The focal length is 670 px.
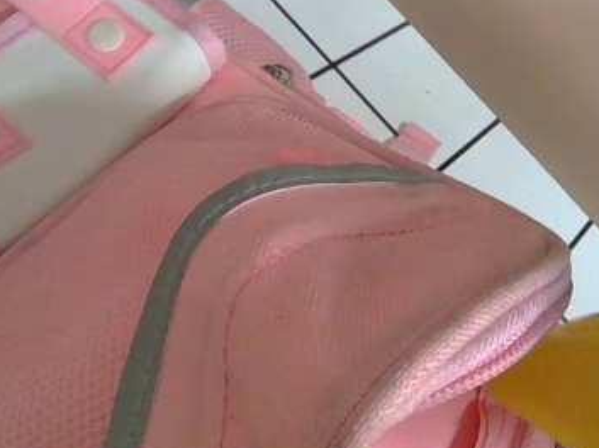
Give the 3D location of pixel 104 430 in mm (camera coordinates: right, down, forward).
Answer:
(-43, 46, 145)

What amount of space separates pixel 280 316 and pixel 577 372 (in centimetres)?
10.5

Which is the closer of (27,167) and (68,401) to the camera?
(68,401)

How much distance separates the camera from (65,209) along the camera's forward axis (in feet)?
0.640

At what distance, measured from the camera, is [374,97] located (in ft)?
1.509

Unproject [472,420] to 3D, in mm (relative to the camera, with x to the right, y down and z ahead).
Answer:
(53, 60, 203)

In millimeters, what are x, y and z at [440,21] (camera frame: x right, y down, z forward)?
(116, -167, 567)

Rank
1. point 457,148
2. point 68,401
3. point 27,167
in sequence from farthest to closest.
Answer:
point 457,148 → point 27,167 → point 68,401

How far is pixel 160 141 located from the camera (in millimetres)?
213

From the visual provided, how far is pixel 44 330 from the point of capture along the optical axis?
0.164 meters

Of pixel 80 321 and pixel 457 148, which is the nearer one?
pixel 80 321

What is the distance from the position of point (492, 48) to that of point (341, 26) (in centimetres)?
14.0

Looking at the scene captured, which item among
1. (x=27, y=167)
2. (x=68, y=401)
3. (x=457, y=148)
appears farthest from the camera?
(x=457, y=148)

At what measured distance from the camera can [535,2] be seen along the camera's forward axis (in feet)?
1.679

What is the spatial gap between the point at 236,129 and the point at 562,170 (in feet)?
1.359

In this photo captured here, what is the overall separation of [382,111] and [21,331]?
334 millimetres

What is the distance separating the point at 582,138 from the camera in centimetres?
53.0

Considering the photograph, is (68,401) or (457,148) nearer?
(68,401)

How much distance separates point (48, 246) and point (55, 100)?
0.063 meters

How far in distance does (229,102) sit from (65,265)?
0.082 metres

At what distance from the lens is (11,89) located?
22.4 cm

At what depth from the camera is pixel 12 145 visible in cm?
21.4

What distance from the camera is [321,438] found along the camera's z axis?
0.080 meters
